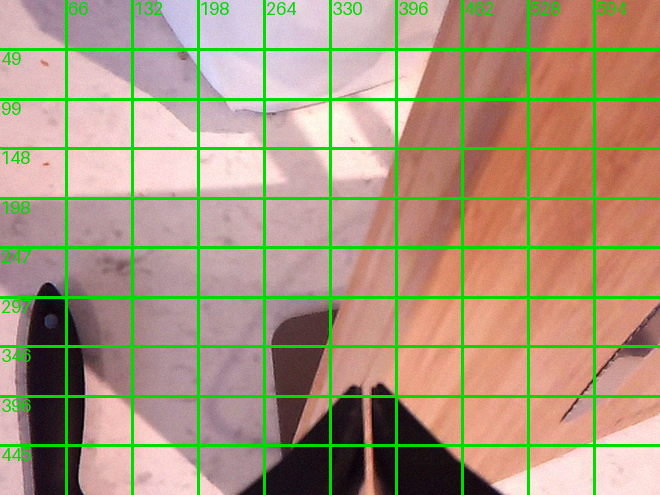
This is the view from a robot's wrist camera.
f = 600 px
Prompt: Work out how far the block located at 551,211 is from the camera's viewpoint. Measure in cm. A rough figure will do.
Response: 16 cm

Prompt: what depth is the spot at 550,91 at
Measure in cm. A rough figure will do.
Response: 13 cm

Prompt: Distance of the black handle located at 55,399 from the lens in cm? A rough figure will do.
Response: 28 cm

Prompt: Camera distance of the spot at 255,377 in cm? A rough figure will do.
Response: 32 cm

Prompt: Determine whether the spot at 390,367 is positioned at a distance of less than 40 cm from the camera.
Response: yes

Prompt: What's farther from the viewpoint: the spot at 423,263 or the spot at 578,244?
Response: the spot at 578,244

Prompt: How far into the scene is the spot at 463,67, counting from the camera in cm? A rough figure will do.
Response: 14 cm

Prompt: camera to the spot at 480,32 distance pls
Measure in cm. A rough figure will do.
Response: 13 cm

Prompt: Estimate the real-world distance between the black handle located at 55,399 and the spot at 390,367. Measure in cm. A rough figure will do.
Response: 17 cm

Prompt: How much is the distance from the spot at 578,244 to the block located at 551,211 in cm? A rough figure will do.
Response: 3 cm

